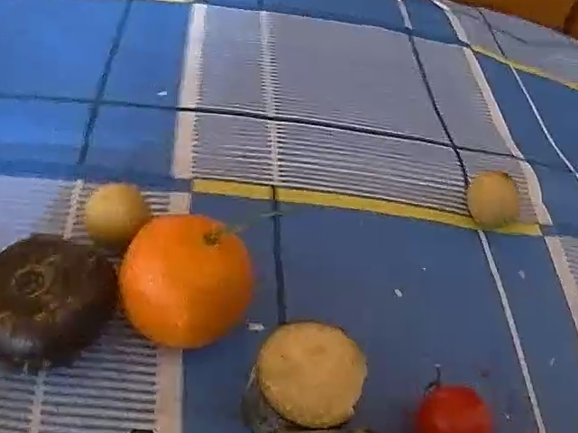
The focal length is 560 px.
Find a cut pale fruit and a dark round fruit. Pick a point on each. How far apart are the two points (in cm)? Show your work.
Cut pale fruit: at (309, 373), depth ≈ 15.5 cm
Dark round fruit: at (40, 300), depth ≈ 14.8 cm
Offset in the image plane ≈ 7.9 cm
Depth offset = 15.5 − 14.8 = 0.7 cm
Total distance = √(offset in the image plane² + depth offset²) = √(7.9² + 0.7²) = 7.9 cm
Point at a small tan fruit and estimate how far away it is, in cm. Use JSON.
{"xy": [493, 198], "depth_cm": 22.7}
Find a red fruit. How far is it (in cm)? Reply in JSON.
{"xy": [452, 419], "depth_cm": 15.9}
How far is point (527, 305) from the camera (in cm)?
21.7
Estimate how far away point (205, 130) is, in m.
0.234
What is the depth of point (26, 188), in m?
0.197
